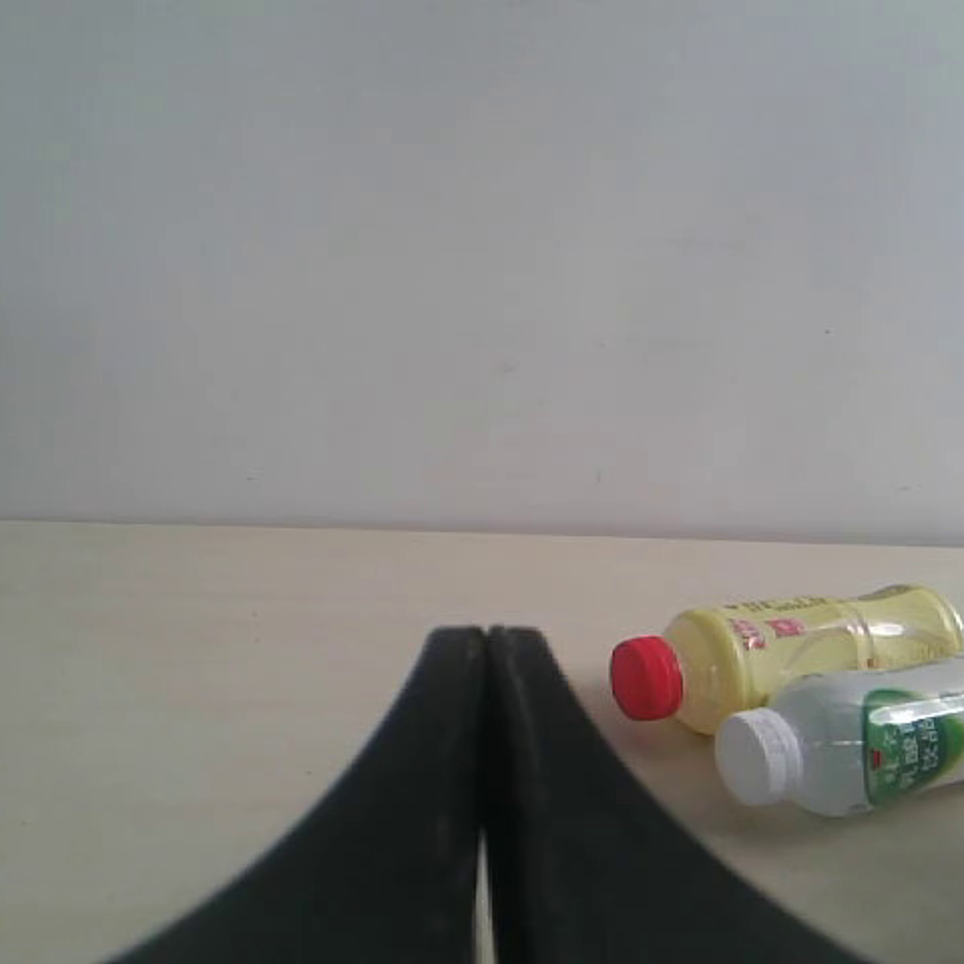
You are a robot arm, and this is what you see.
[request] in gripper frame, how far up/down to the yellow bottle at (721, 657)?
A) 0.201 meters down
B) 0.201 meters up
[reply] A) 0.201 meters down
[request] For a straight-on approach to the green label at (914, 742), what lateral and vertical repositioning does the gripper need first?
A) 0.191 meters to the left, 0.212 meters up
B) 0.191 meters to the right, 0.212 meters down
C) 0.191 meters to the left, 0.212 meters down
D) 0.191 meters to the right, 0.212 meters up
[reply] B) 0.191 meters to the right, 0.212 meters down
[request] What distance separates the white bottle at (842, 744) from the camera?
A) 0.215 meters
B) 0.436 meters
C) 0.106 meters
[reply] B) 0.436 meters
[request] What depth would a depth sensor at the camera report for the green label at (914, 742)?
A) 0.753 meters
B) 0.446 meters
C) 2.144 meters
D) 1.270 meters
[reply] B) 0.446 meters
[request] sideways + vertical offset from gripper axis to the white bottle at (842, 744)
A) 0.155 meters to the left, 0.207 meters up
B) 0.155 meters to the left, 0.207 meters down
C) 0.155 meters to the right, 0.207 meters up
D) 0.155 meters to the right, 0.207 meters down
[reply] D) 0.155 meters to the right, 0.207 meters down
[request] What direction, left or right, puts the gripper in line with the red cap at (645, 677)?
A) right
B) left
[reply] A) right
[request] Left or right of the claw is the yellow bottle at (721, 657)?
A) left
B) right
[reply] B) right
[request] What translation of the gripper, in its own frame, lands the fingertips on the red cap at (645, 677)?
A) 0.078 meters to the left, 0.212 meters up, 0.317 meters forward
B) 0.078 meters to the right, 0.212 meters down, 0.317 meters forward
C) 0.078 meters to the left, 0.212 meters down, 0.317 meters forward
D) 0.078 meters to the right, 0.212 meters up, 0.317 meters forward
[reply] B) 0.078 meters to the right, 0.212 meters down, 0.317 meters forward
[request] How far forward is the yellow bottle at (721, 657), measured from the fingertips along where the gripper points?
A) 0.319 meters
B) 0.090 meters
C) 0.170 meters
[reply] A) 0.319 meters
